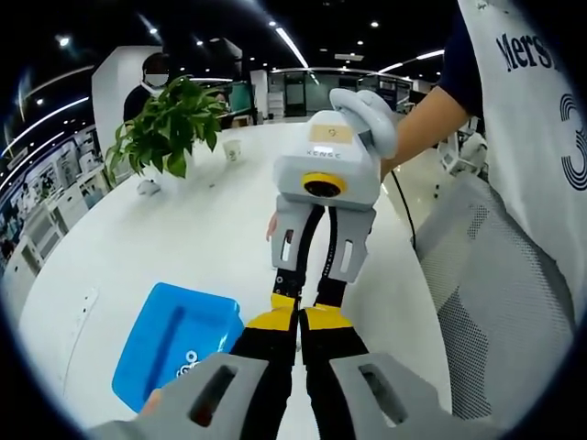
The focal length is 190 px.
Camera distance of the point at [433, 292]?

It's 232 millimetres away.

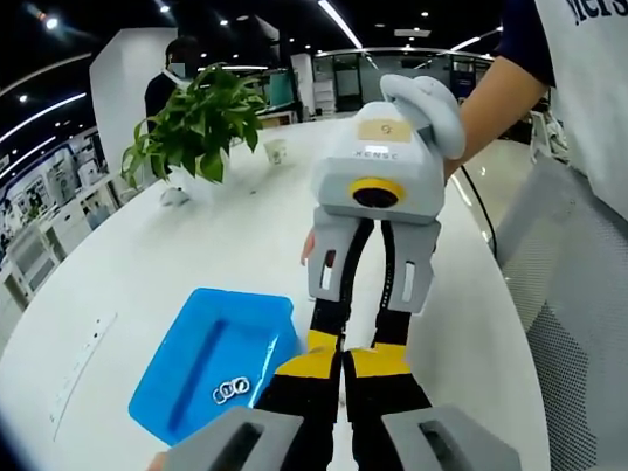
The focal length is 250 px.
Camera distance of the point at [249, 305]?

It's 240 millimetres away.

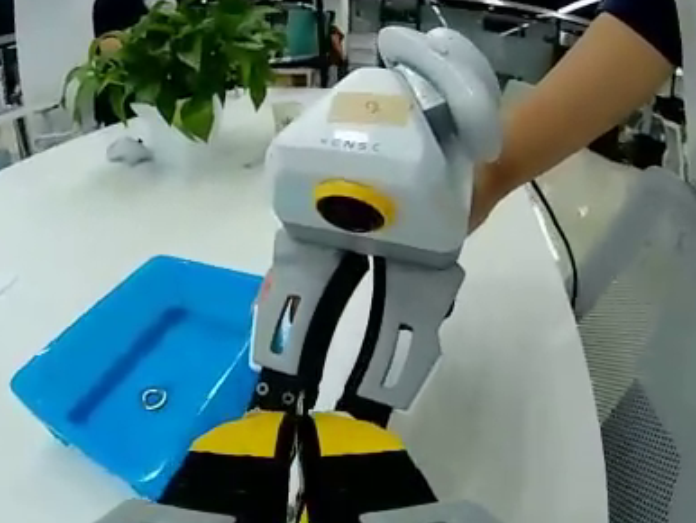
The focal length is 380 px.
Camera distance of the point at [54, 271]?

It's 332 millimetres away.

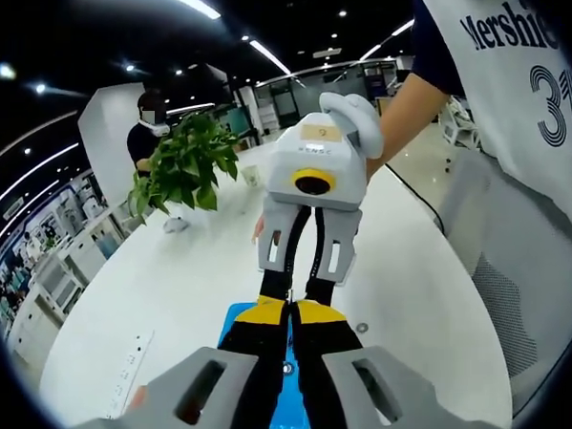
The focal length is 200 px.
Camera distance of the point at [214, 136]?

It's 522 millimetres away.

